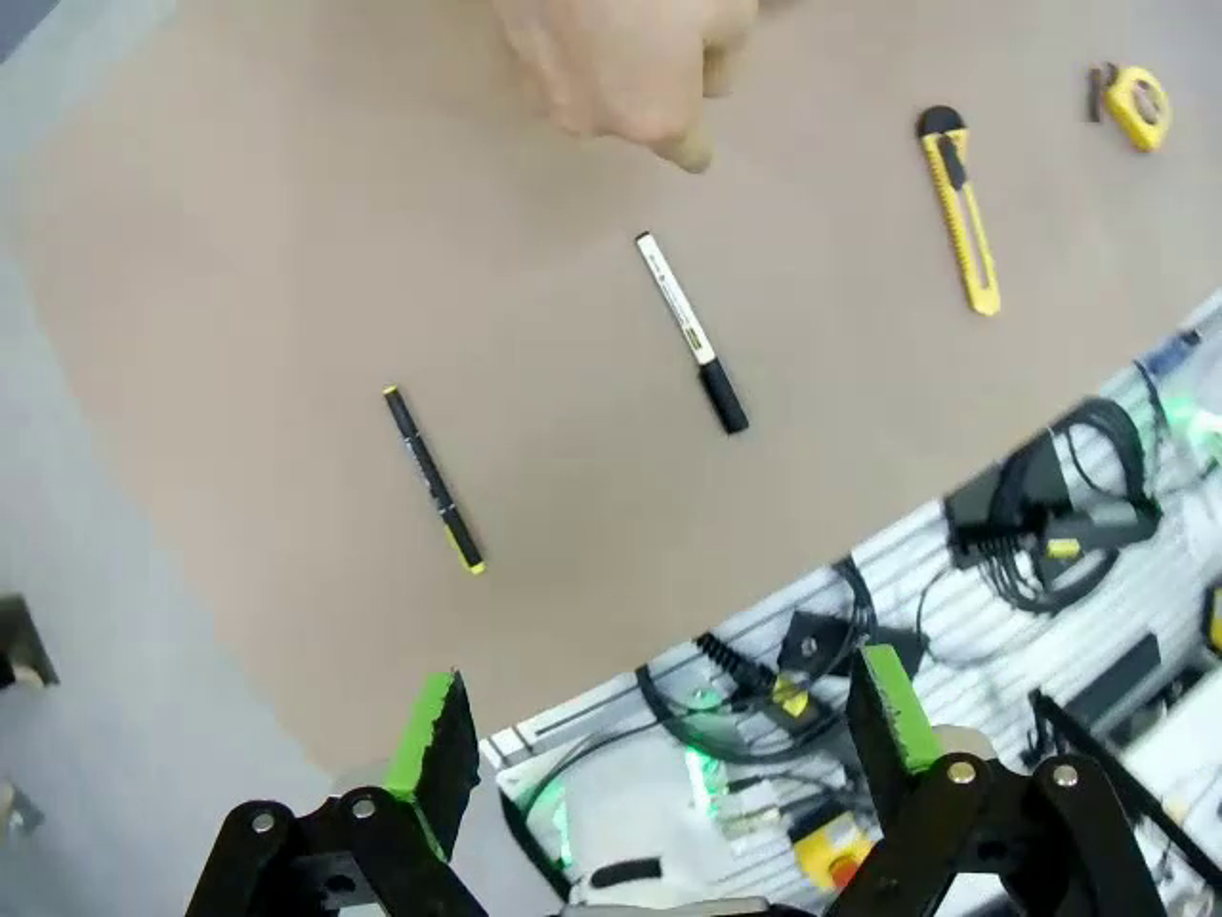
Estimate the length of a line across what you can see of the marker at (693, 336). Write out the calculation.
Physical size ≈ 13.7 cm
Endpoints: (644, 233), (739, 431)
Size in pixels = √((739 − 644)² + (431 − 233)²) = 220 px
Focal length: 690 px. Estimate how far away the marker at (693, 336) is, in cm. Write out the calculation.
Depth = focal length × physical size ÷ size in pixels = 690 × 13.7 ÷ 220 = 43.0 cm
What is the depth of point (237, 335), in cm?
41.5
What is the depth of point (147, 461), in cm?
43.4
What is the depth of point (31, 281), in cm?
39.6
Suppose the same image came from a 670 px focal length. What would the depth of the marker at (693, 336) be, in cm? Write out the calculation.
Depth = focal length × physical size ÷ size in pixels = 670 × 13.7 ÷ 220 = 41.7 cm
